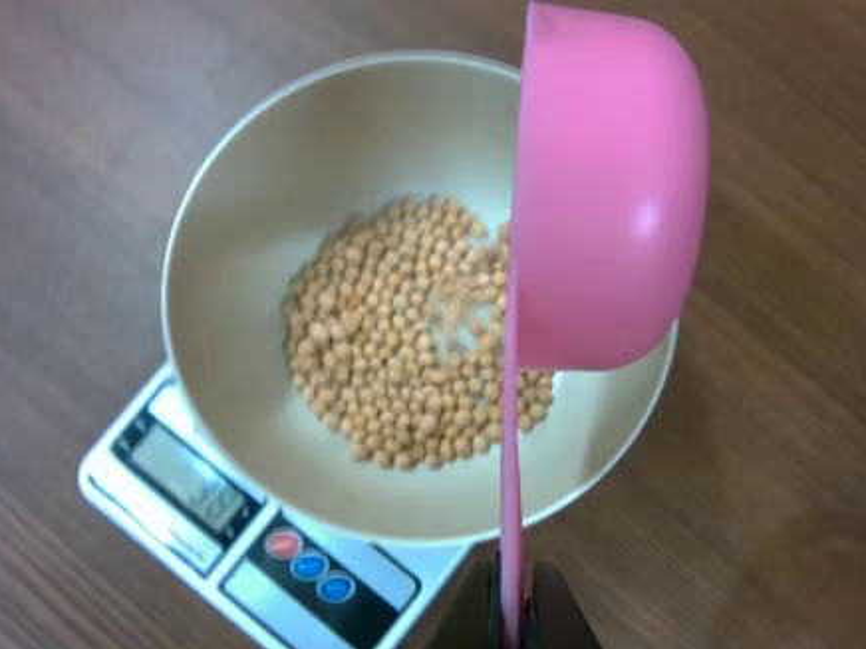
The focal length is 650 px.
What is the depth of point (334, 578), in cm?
26.7
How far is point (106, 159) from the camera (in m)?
0.314
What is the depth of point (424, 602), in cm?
26.8
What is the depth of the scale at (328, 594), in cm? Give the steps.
Actual size ≈ 15.3 cm
Edge pixels: (128, 406), (408, 630)
Apparent size = sqrt((408 - 128)^2 + (630 - 406)^2) = 359 px
Depth = focal length * actual size / apparent size = 650 * 15.3 / 359 = 27.7 cm
